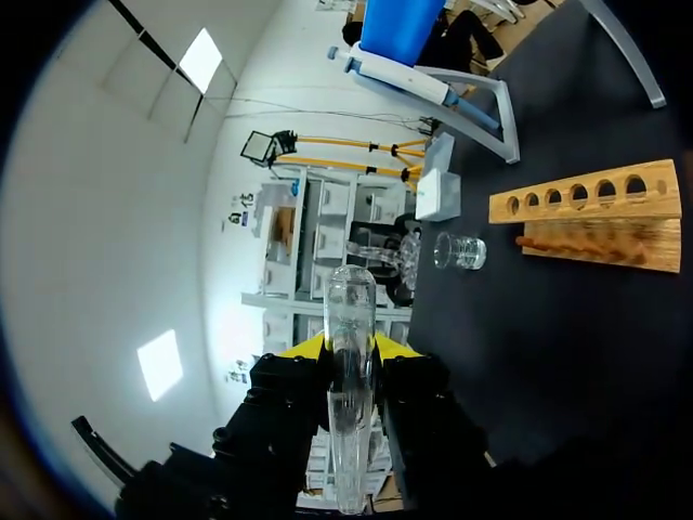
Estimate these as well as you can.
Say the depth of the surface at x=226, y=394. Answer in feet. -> Roughly 7.8 feet.
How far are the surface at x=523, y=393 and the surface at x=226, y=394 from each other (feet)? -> Roughly 11.2 feet.
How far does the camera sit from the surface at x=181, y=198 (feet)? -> Roughly 5.8 feet.
